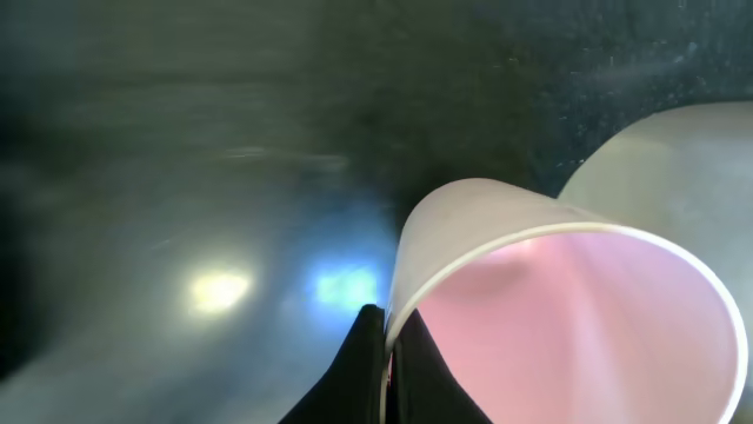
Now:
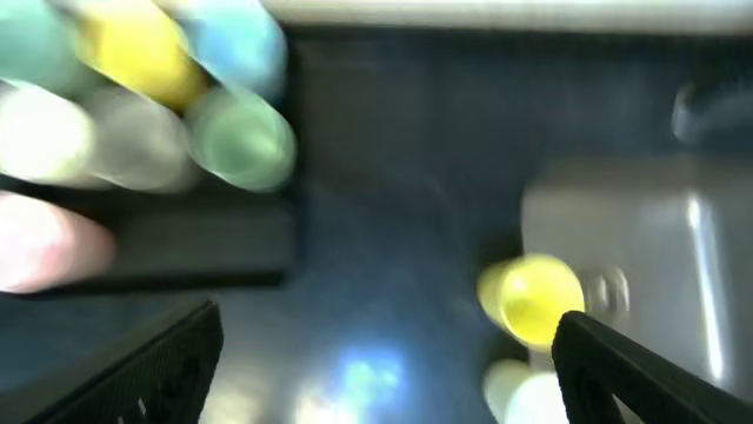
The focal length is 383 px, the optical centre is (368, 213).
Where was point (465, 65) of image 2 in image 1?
out of view
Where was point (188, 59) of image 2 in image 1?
out of view
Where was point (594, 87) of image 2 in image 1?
out of view
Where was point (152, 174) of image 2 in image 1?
out of view
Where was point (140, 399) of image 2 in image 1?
on the gripper
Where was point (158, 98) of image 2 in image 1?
out of view
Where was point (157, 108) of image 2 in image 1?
out of view
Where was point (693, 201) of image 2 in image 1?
out of view
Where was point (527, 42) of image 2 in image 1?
out of view
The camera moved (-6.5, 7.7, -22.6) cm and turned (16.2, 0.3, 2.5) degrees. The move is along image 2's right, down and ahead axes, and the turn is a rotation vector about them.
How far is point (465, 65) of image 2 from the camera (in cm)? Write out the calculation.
In image 1: out of view, so can't triangulate
Depth: about 43.0 cm
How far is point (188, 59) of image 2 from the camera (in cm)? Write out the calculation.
In image 1: out of view, so can't triangulate
Depth: about 33.1 cm
